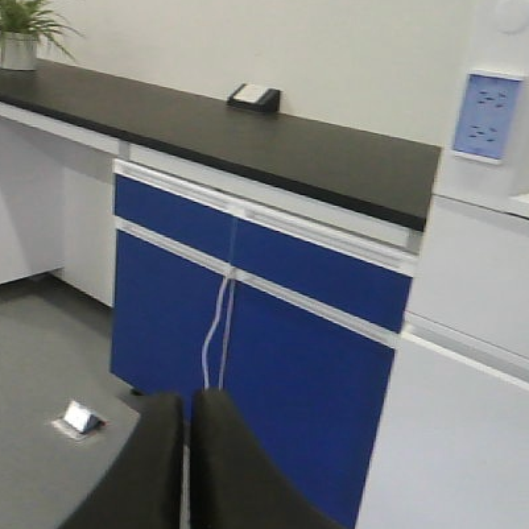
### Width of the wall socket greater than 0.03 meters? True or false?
true

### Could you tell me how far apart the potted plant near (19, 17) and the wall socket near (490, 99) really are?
1.91 meters

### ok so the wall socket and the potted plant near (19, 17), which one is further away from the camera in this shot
the potted plant

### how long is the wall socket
0.10 meters

